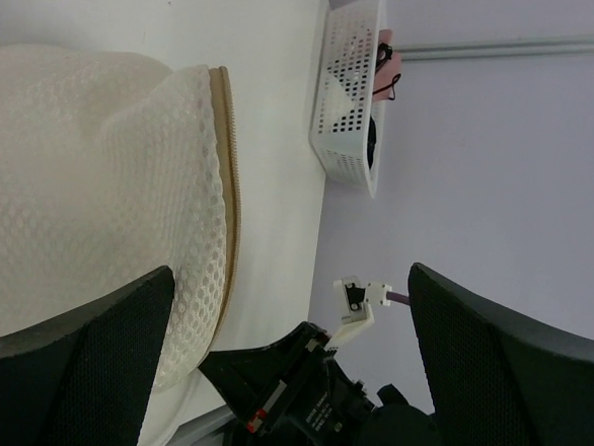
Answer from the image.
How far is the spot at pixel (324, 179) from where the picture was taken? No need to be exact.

The depth is 0.91 m.

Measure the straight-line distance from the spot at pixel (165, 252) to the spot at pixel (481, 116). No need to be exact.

The distance is about 0.86 m.

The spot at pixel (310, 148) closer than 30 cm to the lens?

No

